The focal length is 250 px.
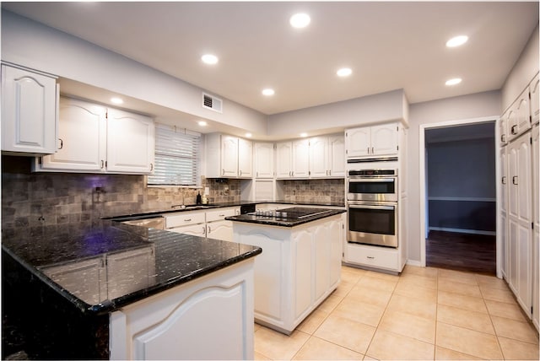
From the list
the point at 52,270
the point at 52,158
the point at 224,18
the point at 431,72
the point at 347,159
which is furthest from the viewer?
the point at 347,159

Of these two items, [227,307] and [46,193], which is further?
[46,193]

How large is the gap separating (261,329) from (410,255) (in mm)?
2863

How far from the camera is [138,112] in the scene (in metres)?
3.02

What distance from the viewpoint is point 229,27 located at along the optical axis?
6.63 ft

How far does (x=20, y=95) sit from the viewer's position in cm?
188

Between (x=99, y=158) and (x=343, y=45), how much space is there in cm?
267

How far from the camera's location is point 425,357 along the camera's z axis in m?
1.81

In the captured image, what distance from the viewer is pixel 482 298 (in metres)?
2.72

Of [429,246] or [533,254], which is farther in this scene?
[429,246]

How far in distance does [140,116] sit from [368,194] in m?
3.21

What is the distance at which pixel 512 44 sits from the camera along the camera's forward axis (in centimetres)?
228

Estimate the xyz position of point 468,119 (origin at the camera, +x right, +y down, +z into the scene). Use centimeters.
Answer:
(280, -86, 356)

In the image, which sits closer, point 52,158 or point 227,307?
point 227,307

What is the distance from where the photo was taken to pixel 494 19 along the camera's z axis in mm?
1946

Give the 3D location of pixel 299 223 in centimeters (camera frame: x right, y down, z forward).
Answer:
(24, 34, 204)

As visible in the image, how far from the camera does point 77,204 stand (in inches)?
107

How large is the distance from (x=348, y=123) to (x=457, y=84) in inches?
54.9

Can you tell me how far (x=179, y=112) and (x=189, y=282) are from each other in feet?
8.43

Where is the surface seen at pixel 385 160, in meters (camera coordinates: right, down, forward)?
(1.62, -0.28, 3.54)

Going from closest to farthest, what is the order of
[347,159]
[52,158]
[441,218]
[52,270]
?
[52,270] < [52,158] < [347,159] < [441,218]

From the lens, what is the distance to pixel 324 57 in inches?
98.6

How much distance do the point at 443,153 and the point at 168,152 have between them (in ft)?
21.9
